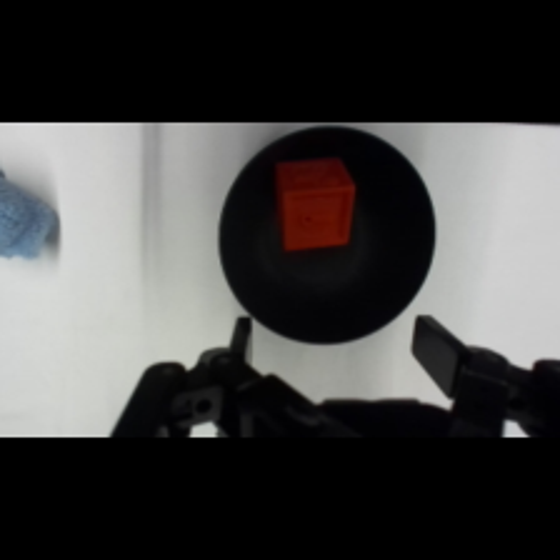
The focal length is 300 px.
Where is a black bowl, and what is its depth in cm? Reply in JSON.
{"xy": [253, 281], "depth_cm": 27.6}
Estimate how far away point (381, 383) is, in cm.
33.1
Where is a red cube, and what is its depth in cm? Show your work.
Pixel: (316, 203)
Opposite edges: (312, 161), (320, 246)
Size in pixels = sqrt((320 - 312)^2 + (246 - 161)^2) = 85 px
Physical size ≈ 6.8 cm
Distance from the camera = focal length * physical size / size in pixels = 300 * 6.8 / 85 = 24.0 cm
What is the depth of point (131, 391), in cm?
32.3
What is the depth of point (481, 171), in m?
0.297
